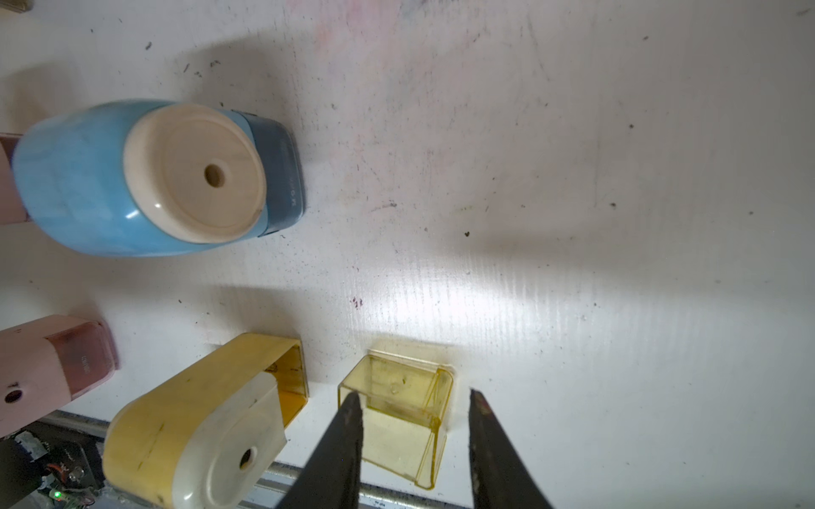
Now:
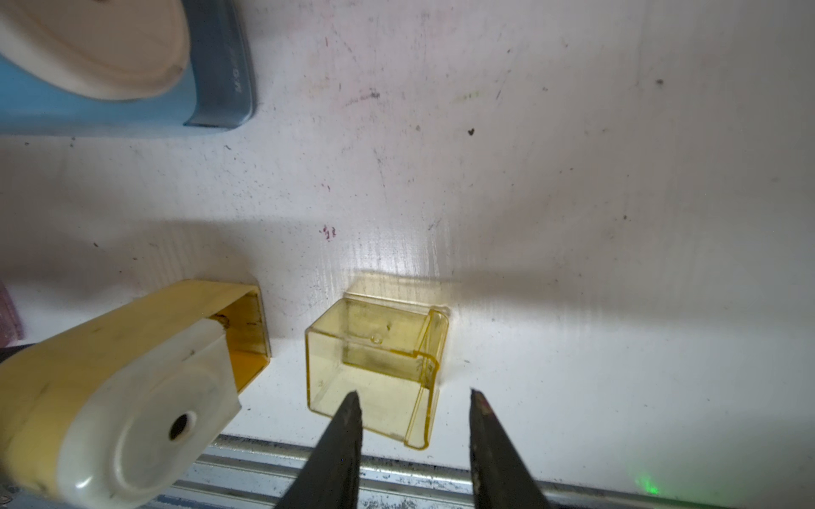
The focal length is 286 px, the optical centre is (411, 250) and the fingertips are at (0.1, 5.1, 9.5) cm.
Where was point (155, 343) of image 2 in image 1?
[229, 393]
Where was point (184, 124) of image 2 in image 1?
[258, 236]
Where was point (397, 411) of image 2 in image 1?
[410, 453]
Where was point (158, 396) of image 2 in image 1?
[233, 436]
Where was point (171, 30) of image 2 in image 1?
[255, 187]
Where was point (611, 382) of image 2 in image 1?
[595, 440]
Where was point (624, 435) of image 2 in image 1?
[611, 489]
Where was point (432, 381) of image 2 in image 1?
[438, 426]
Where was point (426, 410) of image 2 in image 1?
[432, 454]
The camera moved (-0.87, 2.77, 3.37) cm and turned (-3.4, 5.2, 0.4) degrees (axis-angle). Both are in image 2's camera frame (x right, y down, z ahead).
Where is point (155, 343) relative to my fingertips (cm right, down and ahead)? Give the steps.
Same point in image 1: (229, 393)
Lens distortion: small
With the camera's turn undone = (229, 393) rotated by (3.4, -5.2, -0.4) degrees = (197, 382)
Parallax in x = 197 - 155 = 42 px
Pixels from centre = 197 - 411 = -214 px
Depth = (focal length × move right - pixels from centre × move ahead) / parallax = (286 × (-0.87) - (-214) × 3.37) / 42 = (-248.82 - (-721.18)) / 42 = 472.36 / 42 = 11.2 cm
Right of the camera ≈ -10.1 cm
Down from the camera ≈ 3.4 cm
Offset = (right, down, depth) - fingertips = (-10.1, 3.4, 11.2) - (0.1, 5.1, 9.5) = (-10.2, -1.7, 1.7) cm
If I closed now, would that point be between the fingertips? no
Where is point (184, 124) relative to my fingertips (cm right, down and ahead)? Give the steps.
Same point in image 1: (258, 236)
Lens distortion: small
With the camera's turn undone = (258, 236) rotated by (3.4, -5.2, -0.4) degrees = (222, 219)
Parallax in y = 219 - 124 = 95 px
Pixels from centre = 219 - 250 = -31 px
Depth = (focal length × move down - pixels from centre × move ahead) / parallax = (286 × 2.77 - (-31) × 3.37) / 95 = (792.22 - (-104.47)) / 95 = 896.69 / 95 = 9.4 cm
Right of the camera ≈ -7.5 cm
Down from the camera ≈ -3.9 cm
Offset = (right, down, depth) - fingertips = (-7.5, -3.9, 9.4) - (0.1, 5.1, 9.5) = (-7.6, -9.0, -0.1) cm
If I closed now, would that point be between the fingertips? no
